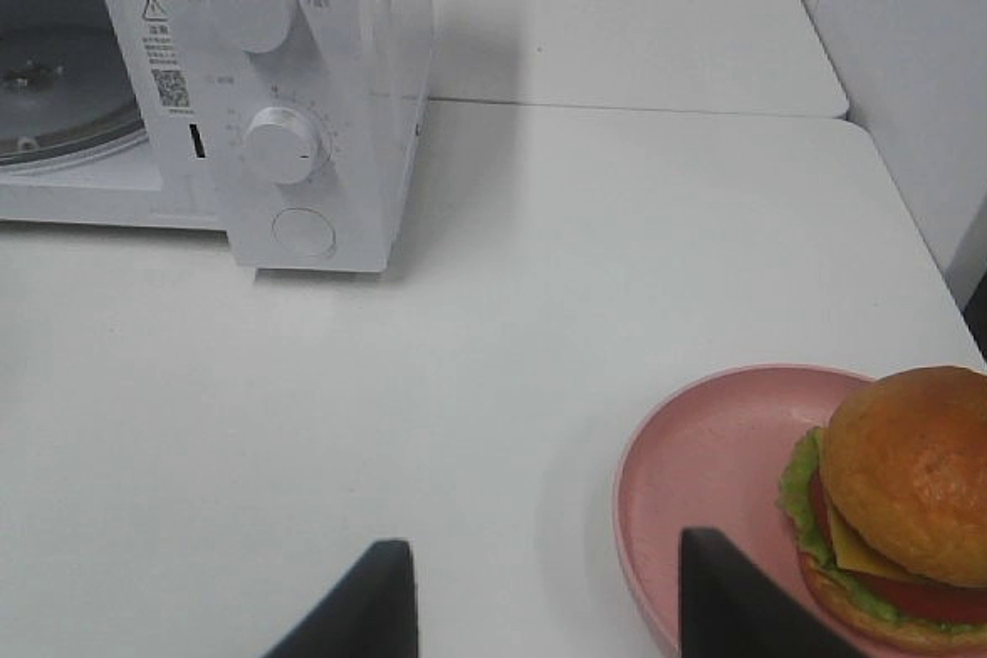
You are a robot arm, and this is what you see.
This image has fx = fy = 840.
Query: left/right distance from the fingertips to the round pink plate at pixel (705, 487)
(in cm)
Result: right 9.0 centimeters
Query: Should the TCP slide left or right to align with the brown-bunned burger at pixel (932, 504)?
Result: right
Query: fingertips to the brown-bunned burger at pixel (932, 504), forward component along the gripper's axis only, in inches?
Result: about 7.0 inches
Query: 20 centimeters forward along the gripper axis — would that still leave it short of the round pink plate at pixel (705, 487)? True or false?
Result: true
